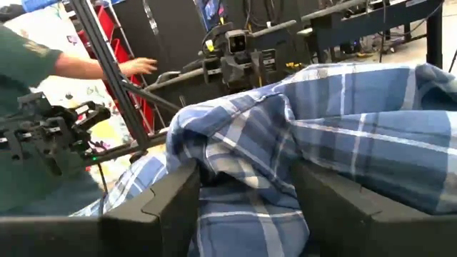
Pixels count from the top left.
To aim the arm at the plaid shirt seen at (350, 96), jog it 41 mm right and 35 mm up.
